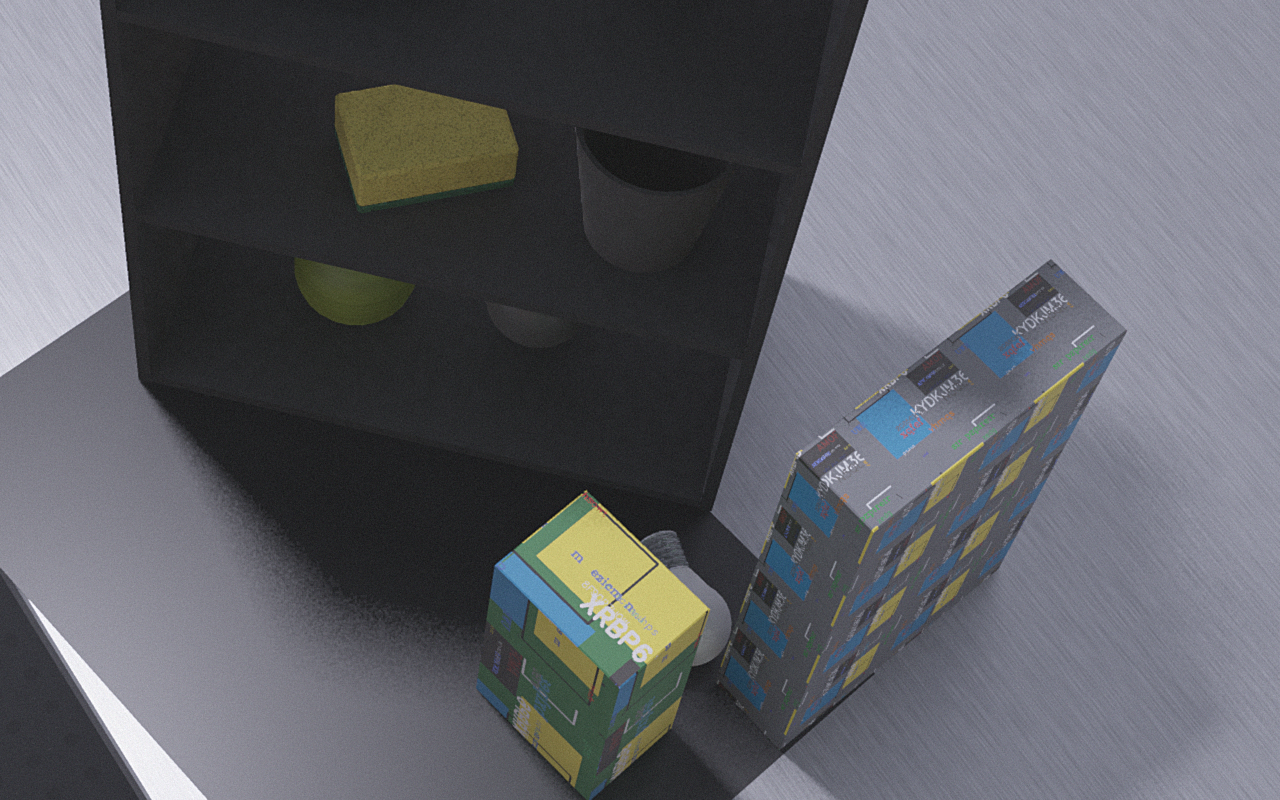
Where along the depth axis is the box seen at column 588, row 644, counting from the camera in cm?
~133 centimeters
What depth would a depth sensor at the camera report for the sponge seen at column 420, row 146 in cm?
~141 centimeters
Give the 3D distance separating the sponge seen at column 420, row 146 and the box seen at column 588, row 644. Use cm.
~29 centimeters
From where this photo was taken, how far away is the spot at column 569, row 700 in cm?
~139 centimeters
what is distance of the spot at column 528, row 342 to the camera
Use cm.
~157 centimeters
Distance of the spot at column 760, row 211 from the lens in cm?
~145 centimeters
How long would a straight line from the spot at column 760, row 211 to the spot at column 792, row 682 be in cm?
~26 centimeters
Measure the straight-line distance from the spot at column 1082, row 616 to the spot at column 528, row 342. Use cm.
~37 centimeters
